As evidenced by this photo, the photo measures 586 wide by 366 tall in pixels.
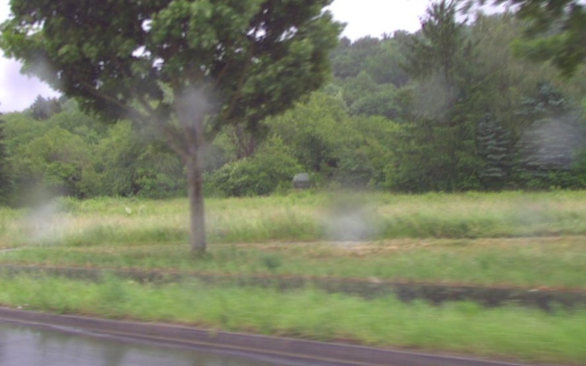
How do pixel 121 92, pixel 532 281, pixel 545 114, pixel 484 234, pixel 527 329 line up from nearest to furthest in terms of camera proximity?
pixel 527 329 → pixel 532 281 → pixel 121 92 → pixel 484 234 → pixel 545 114

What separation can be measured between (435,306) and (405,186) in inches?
2088

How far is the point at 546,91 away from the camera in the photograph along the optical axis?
185 ft

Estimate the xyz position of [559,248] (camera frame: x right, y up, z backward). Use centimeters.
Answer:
(648, -158, -1719)

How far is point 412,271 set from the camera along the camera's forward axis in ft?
42.6

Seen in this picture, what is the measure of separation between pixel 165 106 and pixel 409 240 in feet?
29.8

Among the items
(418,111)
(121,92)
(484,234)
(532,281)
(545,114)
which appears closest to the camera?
(532,281)

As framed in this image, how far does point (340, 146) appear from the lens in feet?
233

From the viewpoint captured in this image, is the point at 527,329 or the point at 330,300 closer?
the point at 527,329

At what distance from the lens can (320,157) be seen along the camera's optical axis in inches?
3010

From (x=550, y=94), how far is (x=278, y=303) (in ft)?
174

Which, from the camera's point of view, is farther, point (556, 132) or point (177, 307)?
point (556, 132)

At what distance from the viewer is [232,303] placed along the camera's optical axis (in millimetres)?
8152

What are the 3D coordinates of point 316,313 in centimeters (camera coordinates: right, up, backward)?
(27, -152, -791)

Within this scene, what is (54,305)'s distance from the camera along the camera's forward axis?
913 cm

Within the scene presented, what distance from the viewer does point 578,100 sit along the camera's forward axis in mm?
59902

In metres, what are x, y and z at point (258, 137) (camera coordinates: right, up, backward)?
(-1.01, 1.24, -18.50)

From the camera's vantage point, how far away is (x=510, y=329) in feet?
21.4

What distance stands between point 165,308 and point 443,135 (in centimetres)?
5103

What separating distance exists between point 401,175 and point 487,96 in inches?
376

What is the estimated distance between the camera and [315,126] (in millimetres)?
71175

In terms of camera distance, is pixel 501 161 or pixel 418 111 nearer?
pixel 501 161

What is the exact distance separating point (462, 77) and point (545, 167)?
32.3 feet
